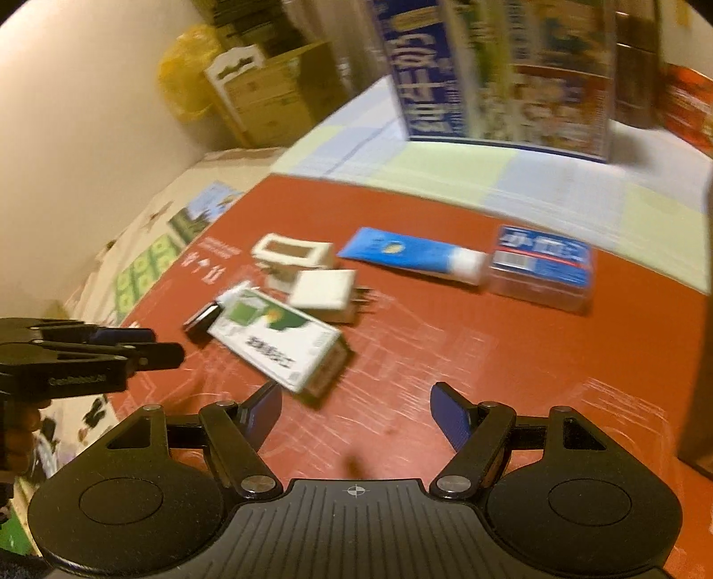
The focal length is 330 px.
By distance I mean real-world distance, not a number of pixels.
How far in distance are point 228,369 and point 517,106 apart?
415mm

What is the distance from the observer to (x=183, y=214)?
866mm

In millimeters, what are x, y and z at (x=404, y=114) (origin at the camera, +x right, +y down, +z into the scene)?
(65, -256, 386)

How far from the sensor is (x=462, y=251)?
9.85 inches

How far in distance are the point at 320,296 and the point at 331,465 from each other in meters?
0.129

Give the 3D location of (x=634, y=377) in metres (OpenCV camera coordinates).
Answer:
(0.198, 0.049, 0.172)

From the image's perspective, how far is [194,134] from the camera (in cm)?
141.1

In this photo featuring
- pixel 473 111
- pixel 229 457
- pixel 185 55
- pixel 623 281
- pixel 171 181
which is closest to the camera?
pixel 229 457

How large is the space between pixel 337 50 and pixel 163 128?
3.260ft

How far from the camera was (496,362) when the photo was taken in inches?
8.58

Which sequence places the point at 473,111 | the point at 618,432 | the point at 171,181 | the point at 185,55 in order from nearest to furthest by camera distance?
the point at 618,432 → the point at 473,111 → the point at 185,55 → the point at 171,181

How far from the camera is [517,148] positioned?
350mm

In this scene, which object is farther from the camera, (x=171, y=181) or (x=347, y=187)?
(x=171, y=181)

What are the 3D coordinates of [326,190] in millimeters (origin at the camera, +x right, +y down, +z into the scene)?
(-36, -150, 409)

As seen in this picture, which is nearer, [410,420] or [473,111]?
[410,420]

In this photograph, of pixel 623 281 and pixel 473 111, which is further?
pixel 473 111

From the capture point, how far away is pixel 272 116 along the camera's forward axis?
112.2 centimetres

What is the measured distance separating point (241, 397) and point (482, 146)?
0.396 m

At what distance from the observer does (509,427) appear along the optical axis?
0.259ft

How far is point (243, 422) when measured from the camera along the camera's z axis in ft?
0.306

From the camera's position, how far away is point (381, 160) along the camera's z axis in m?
0.411

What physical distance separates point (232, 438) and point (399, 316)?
204 mm

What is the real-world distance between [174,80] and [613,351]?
5.536 feet
